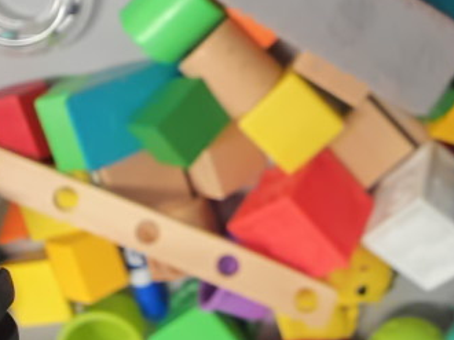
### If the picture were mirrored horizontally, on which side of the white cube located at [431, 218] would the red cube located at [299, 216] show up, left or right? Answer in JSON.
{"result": "right"}

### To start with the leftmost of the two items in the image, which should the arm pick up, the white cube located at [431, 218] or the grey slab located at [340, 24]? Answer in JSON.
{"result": "the grey slab"}

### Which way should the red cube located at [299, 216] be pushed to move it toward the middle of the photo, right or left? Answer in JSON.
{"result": "left"}

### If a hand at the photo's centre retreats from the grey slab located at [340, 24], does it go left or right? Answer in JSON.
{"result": "left"}

